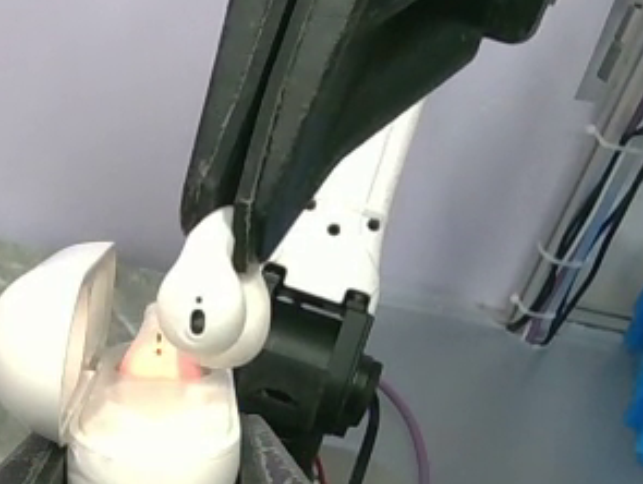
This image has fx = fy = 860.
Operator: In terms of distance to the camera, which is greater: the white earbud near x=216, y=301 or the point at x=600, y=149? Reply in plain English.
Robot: Measured from the camera, the farther of the white earbud near x=216, y=301 and the point at x=600, y=149 is the point at x=600, y=149.
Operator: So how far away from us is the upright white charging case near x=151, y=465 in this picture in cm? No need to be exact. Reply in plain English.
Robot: The distance between the camera and the upright white charging case near x=151, y=465 comes out to 10 cm.
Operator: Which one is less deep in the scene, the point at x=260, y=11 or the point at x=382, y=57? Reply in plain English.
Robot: Of the point at x=260, y=11 and the point at x=382, y=57, the shallower in depth is the point at x=260, y=11.
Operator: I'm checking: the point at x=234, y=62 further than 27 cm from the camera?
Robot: Nope.
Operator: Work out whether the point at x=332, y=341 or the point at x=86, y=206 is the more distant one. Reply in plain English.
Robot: Of the point at x=332, y=341 and the point at x=86, y=206, the camera is farther from the point at x=86, y=206.
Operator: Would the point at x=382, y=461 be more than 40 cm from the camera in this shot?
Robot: Yep.
